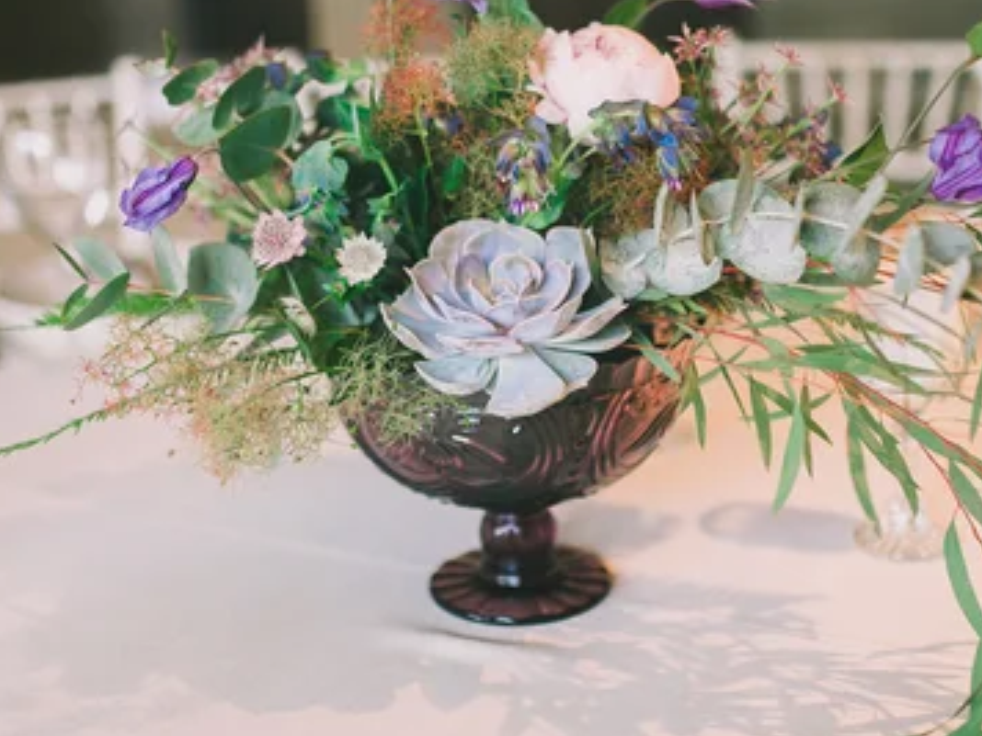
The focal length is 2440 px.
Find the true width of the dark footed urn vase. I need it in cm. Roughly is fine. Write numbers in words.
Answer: Sixteen centimetres.
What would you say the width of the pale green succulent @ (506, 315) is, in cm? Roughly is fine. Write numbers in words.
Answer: Twelve centimetres.
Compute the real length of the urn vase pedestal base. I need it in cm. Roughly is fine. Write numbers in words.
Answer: Ten centimetres.
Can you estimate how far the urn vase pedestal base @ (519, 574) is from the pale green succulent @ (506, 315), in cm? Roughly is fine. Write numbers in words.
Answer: Twenty-one centimetres.
